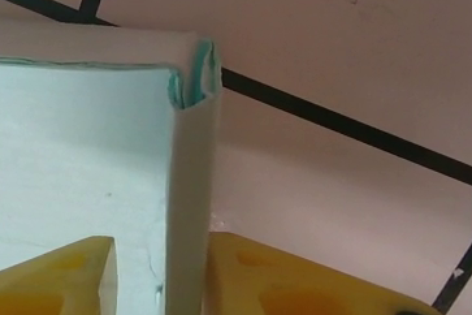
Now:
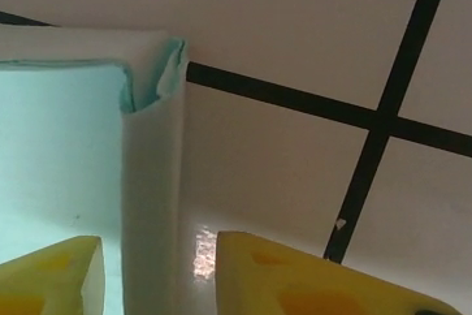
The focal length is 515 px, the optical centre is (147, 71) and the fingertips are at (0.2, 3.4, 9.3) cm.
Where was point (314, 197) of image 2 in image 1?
[438, 246]
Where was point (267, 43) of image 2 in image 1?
[423, 111]
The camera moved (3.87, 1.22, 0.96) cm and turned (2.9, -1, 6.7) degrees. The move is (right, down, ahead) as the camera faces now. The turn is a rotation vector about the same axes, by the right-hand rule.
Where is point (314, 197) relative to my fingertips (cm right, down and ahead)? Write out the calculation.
Same point in image 1: (438, 246)
Lens distortion: small
Without the rotation = (438, 246) rotated by (-2.9, 1, -6.7) degrees = (476, 241)
Shift in x = 476 - 314 = 162 px
Pixels from centre = 476 - 147 = 329 px
Depth = (focal length · move right - pixels from centre · move ahead) / shift = (515 · 3.87 - 329 · 0.96) / 162 = (1993.05 - 315.84) / 162 = 1677.21 / 162 = 10.4 cm
Right of the camera = (x - centre x) · depth / focal length = (314 - 147) · 10.4 / 515 = 3.4 cm
Down from the camera = (y - centre y) · depth / focal length = (197 - 71) · 10.4 / 515 = 2.5 cm
Offset = (right, down, depth) - fingertips = (3.4, 2.5, 10.4) - (0.2, 3.4, 9.3) = (3.2, -0.9, 1.1) cm
Between the fingers? maybe
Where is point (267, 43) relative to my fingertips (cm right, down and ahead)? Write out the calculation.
Same point in image 1: (423, 111)
Lens distortion: small
Without the rotation = (423, 111) rotated by (-2.9, 1, -6.7) degrees = (440, 104)
Shift in x = 440 - 267 = 173 px
Pixels from centre = 440 - 147 = 293 px
Depth = (focal length · move right - pixels from centre · move ahead) / shift = (515 · 3.87 - 293 · 0.96) / 173 = (1993.05 - 281.28) / 173 = 1711.77 / 173 = 9.9 cm
Right of the camera = (x - centre x) · depth / focal length = (267 - 147) · 9.9 / 515 = 2.3 cm
Down from the camera = (y - centre y) · depth / focal length = (43 - 71) · 9.9 / 515 = -0.5 cm
Offset = (right, down, depth) - fingertips = (2.3, -0.5, 9.9) - (0.2, 3.4, 9.3) = (2.1, -3.9, 0.6) cm
Between the fingers? no
